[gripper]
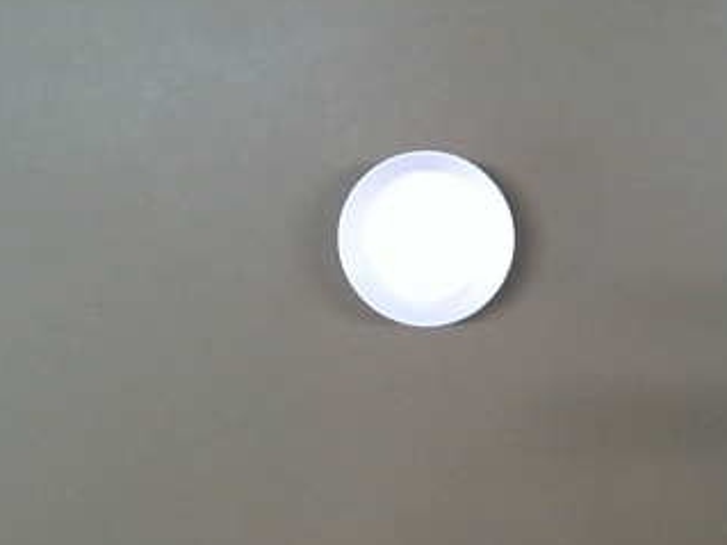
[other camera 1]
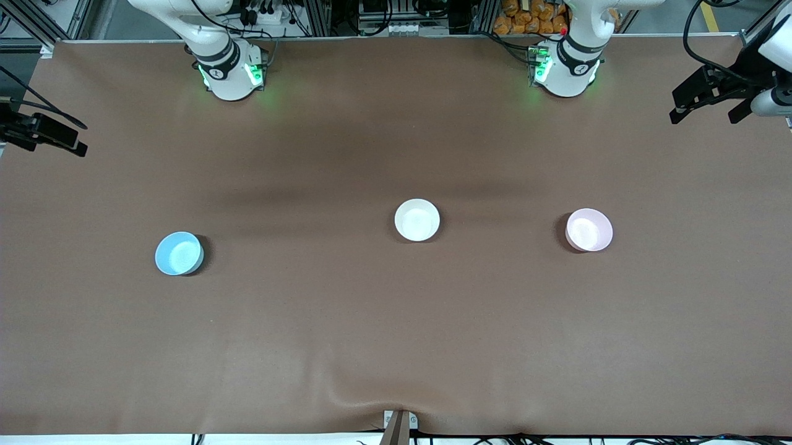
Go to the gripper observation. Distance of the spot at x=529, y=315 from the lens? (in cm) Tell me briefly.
Around 64.7 centimeters.
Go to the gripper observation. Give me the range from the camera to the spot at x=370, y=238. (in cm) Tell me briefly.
About 64.3 centimeters from the camera.
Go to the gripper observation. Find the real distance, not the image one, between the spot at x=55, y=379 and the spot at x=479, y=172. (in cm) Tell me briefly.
35.6 centimeters or so.
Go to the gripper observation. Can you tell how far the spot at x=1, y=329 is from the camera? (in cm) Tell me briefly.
I'd say 69.7 centimeters.
